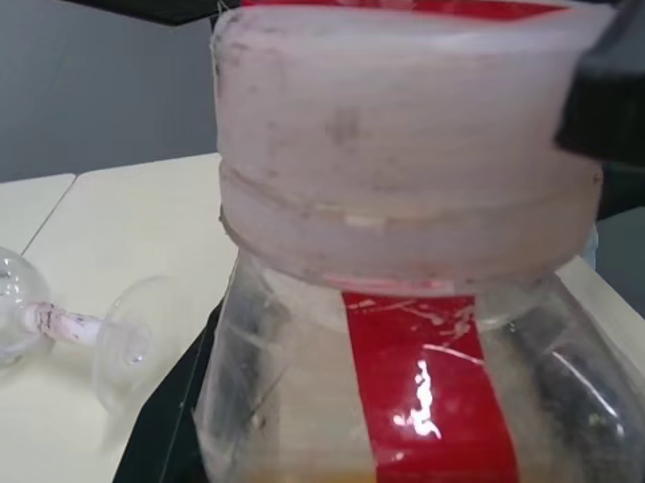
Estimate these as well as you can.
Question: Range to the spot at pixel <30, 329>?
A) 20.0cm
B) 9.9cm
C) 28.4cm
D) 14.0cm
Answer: C)

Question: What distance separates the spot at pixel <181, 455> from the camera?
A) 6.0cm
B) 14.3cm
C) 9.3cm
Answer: A)

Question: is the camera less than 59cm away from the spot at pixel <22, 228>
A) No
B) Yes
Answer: B)

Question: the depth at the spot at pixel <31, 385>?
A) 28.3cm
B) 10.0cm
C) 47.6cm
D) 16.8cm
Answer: A)

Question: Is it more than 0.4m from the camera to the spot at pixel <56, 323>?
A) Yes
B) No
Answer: B)

